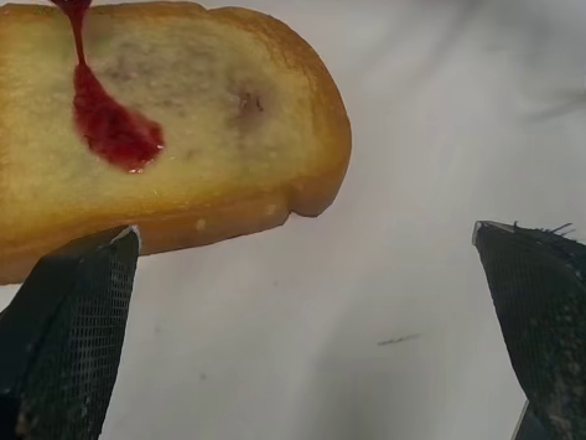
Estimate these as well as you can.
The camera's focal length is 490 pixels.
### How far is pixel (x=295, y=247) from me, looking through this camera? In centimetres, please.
About 17.3 centimetres.

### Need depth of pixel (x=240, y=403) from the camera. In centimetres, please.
Roughly 14.1 centimetres.

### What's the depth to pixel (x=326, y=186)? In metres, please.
Roughly 0.175 metres from the viewpoint.

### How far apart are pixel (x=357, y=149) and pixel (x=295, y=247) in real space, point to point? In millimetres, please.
~56 millimetres

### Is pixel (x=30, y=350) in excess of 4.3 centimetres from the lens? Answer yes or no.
yes

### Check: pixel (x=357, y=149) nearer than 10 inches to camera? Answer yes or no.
yes

